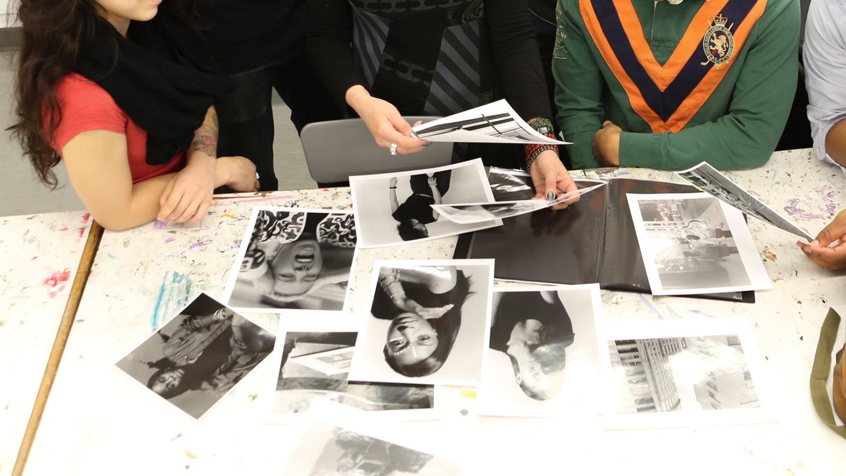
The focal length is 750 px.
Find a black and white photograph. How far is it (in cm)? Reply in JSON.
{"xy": [683, 374], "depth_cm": 106.6}
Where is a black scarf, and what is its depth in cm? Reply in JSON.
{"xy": [155, 79], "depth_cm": 134.8}
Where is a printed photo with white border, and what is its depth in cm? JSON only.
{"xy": [363, 447], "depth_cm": 99.9}
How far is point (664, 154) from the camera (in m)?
1.437
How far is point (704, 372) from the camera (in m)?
1.070
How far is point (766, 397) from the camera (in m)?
1.036
